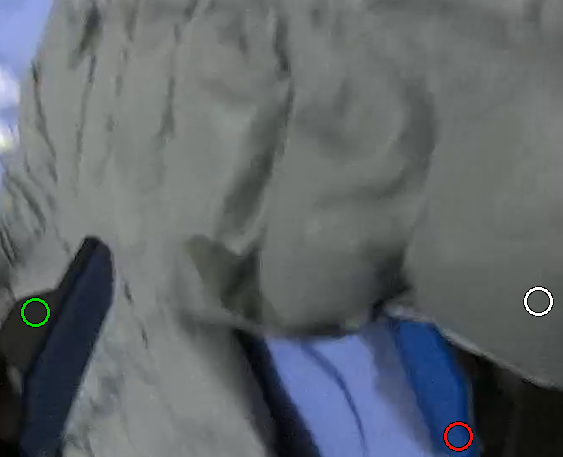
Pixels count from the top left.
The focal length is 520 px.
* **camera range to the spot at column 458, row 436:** 75 millimetres
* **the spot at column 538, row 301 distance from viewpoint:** 68 millimetres
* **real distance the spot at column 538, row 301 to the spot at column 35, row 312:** 84 millimetres
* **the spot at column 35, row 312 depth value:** 89 millimetres
